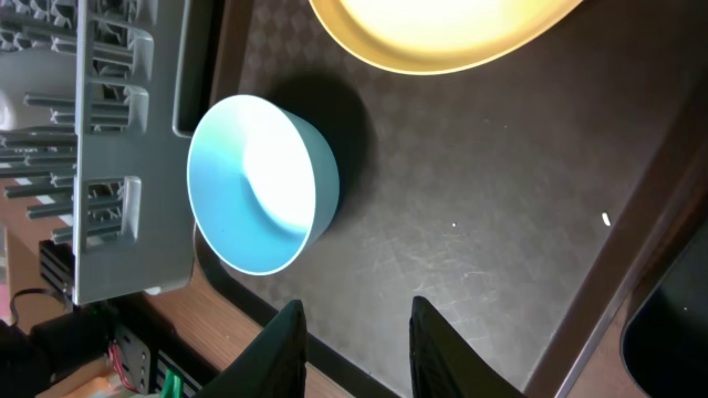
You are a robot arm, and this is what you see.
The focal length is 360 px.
Question: how much left or right till im lined up with the light-blue bowl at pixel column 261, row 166
Reply in plain English.
Answer: Probably 73 mm left.

Question: how far do the fingers have to go forward to get to the light-blue bowl
Reply in plain English.
Answer: About 199 mm along the axis.

